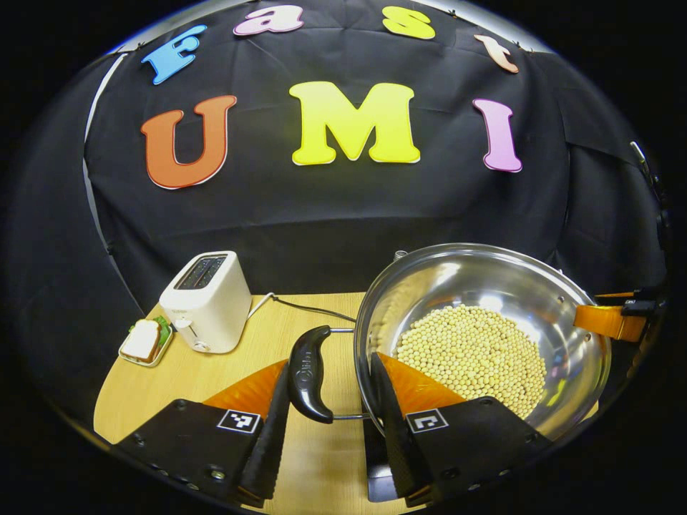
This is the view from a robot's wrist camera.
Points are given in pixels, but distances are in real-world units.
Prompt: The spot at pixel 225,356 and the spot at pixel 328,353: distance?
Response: ~21.1 centimetres

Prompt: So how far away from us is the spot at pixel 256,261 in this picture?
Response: ~63.2 centimetres

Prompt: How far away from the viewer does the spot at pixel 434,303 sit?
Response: ~23.6 centimetres

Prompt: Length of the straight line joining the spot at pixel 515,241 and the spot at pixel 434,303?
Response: ~66.4 centimetres

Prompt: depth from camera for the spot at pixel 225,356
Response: ~37.3 centimetres

